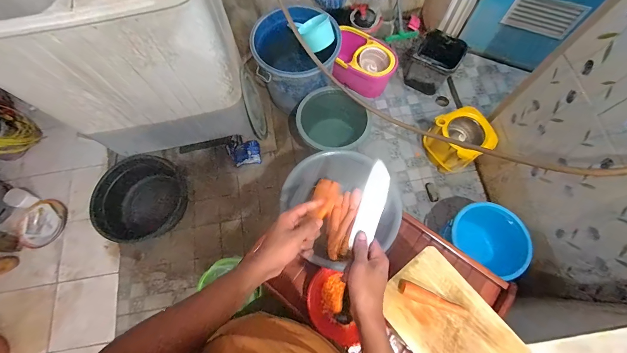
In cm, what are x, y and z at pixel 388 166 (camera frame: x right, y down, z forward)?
(41.3, -5.4, 153.8)

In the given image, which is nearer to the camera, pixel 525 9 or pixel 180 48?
pixel 180 48

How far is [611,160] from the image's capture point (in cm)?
82.9

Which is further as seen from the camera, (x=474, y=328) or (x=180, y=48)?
(x=180, y=48)

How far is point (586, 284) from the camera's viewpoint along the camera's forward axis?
0.935 metres

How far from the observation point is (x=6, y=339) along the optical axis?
120.4 cm

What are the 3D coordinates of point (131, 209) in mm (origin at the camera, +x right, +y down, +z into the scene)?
(-930, 170, 1450)

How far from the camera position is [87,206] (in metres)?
1.429

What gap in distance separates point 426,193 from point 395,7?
1139 millimetres

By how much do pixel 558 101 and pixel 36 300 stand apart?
2289mm

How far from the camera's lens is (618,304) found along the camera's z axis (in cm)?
84.7

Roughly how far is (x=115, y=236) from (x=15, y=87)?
77.3 centimetres

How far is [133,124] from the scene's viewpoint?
1182 mm

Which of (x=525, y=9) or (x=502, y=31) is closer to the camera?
(x=525, y=9)

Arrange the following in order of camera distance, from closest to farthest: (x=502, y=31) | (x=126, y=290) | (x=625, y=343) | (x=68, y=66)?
1. (x=625, y=343)
2. (x=68, y=66)
3. (x=126, y=290)
4. (x=502, y=31)

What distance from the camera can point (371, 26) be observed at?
1.654 m

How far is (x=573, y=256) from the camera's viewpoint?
3.203 ft

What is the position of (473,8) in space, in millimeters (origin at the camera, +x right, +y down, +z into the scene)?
(852, -894, 1493)

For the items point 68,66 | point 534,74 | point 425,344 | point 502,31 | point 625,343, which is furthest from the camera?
point 502,31

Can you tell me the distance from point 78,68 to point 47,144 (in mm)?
1019

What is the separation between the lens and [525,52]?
1504mm

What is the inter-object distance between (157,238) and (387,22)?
181.9 centimetres

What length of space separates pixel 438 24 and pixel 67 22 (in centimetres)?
175.9
